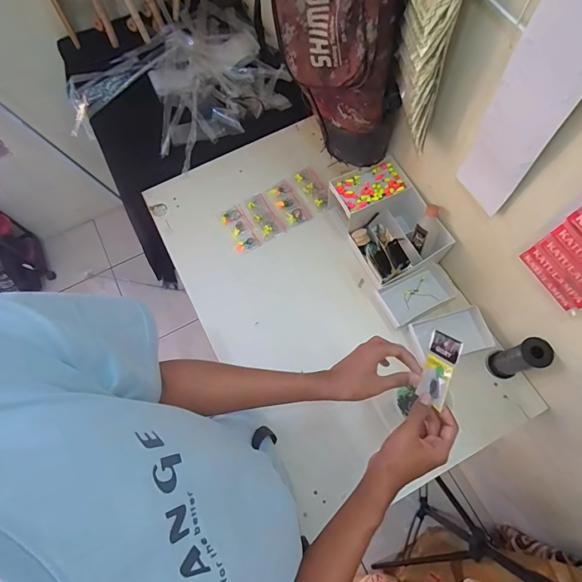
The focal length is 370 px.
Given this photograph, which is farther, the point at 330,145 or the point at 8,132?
the point at 8,132

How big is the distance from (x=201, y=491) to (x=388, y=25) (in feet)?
1.99

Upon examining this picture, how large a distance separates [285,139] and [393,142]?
0.29 meters

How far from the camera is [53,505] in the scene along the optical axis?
0.652 feet

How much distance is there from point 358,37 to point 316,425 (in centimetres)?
62.3

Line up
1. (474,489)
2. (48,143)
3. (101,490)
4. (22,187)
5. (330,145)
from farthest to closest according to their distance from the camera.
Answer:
(22,187) > (48,143) > (474,489) > (330,145) > (101,490)

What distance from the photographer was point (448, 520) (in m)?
1.15

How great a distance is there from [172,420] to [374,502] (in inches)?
10.26

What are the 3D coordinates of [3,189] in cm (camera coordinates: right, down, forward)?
(-103.4, -36.3, 131.2)

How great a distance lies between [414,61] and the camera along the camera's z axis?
46.6 cm

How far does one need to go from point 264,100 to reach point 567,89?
0.68 meters

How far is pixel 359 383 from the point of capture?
482 mm

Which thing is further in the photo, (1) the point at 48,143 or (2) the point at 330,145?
(1) the point at 48,143

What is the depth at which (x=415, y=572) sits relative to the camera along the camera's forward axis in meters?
1.02

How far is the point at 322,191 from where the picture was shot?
832 mm

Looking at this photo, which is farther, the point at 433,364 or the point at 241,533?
the point at 433,364

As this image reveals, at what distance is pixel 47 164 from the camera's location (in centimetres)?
127.2

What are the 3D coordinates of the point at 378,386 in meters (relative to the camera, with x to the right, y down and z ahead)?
(0.116, 0.127, 0.487)

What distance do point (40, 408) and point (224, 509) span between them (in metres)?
0.17

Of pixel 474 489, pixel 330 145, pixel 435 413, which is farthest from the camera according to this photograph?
pixel 474 489

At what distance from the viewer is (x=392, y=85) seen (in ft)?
1.95

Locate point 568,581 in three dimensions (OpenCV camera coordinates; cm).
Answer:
(52.6, 55.0, 69.3)

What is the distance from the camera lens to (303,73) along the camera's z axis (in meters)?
0.58
